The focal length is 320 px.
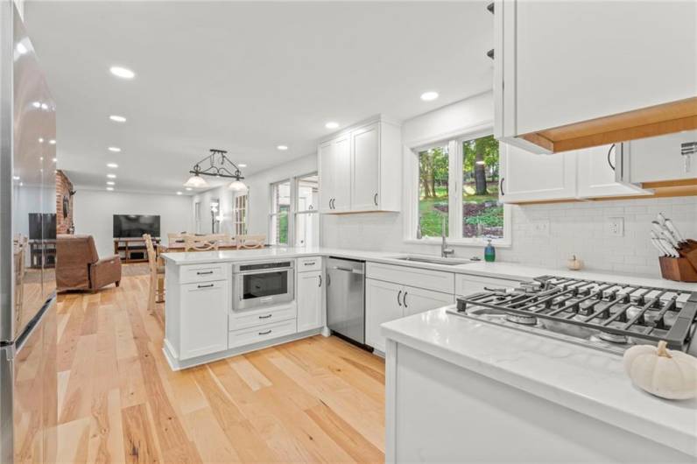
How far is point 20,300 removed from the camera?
986mm

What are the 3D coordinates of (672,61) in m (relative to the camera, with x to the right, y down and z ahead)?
(0.51, -0.27, 0.50)

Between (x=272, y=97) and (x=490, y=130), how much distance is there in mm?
2027

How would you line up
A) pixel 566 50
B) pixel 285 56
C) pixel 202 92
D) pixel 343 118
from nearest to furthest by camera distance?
pixel 566 50 → pixel 285 56 → pixel 202 92 → pixel 343 118

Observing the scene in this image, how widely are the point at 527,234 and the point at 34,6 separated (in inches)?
139

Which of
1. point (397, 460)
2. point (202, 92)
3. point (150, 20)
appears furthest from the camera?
point (202, 92)

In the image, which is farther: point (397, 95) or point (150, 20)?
point (397, 95)

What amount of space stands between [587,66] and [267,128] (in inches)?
150

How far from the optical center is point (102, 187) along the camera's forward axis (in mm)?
9883

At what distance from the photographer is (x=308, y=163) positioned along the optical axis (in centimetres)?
532

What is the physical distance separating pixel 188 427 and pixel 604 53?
7.95 ft

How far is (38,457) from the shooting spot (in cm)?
116

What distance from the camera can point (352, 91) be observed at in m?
2.88

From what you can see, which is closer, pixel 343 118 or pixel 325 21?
pixel 325 21

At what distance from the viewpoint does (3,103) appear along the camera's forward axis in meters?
0.89

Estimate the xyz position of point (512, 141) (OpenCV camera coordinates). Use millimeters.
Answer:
(362, -200, 710)

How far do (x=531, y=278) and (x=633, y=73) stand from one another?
1569mm

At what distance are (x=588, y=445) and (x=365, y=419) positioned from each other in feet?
5.44

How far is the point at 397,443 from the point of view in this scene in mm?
884

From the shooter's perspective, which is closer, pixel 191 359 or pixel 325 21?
pixel 325 21

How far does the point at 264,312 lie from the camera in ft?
10.2

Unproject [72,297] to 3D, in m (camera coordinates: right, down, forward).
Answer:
(-4.45, 1.05, 5.18)

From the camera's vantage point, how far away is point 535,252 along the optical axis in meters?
2.55
